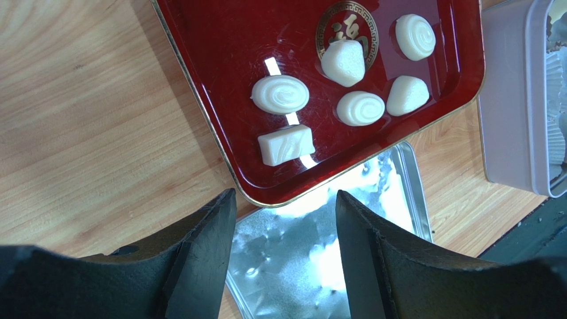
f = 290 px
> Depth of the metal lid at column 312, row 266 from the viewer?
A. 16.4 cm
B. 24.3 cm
B
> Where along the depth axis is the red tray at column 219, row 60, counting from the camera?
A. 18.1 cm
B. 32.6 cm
A
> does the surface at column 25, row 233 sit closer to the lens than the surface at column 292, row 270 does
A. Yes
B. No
A
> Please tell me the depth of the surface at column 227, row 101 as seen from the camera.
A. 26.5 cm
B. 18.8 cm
B
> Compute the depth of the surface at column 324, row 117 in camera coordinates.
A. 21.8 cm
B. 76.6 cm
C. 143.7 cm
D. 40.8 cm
A
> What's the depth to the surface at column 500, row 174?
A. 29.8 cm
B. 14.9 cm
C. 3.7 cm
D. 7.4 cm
A
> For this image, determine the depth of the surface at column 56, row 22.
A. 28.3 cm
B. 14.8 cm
B
